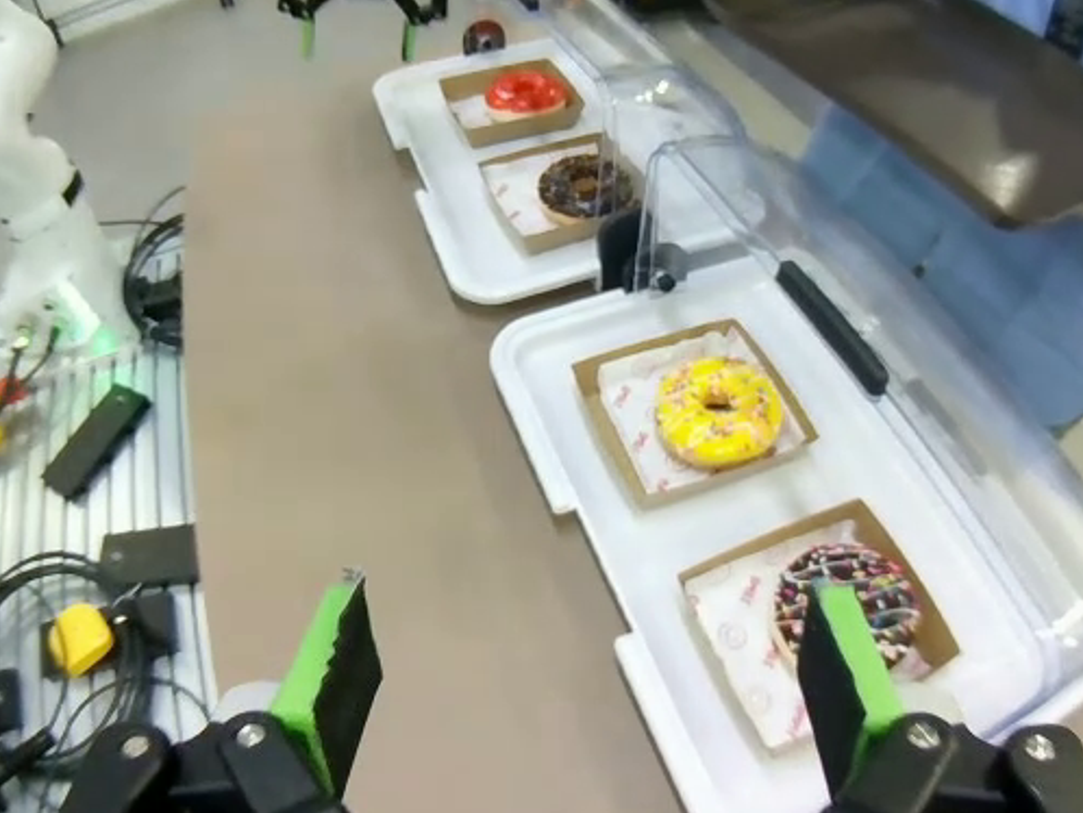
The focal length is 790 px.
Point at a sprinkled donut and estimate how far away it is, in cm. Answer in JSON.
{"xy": [881, 585], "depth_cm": 44.5}
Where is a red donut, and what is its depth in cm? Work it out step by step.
Location: (525, 94)
Endpoints: (486, 101), (562, 85)
Size in pixels = sqrt((562 - 486)^2 + (101 - 85)^2) = 78 px
Actual size: about 8.9 cm
Distance from the camera = focal length * actual size / size in pixels = 790 * 8.9 / 78 = 90.1 cm
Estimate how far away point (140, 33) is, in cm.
340.7
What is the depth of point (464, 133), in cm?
86.5
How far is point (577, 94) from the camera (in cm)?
86.0
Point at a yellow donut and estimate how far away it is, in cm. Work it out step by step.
Location: (718, 405)
Endpoints: (657, 414), (781, 414)
Size in pixels = 781 - 657 = 124 px
Actual size: about 9.0 cm
Distance from the camera = focal length * actual size / size in pixels = 790 * 9.0 / 124 = 57.3 cm
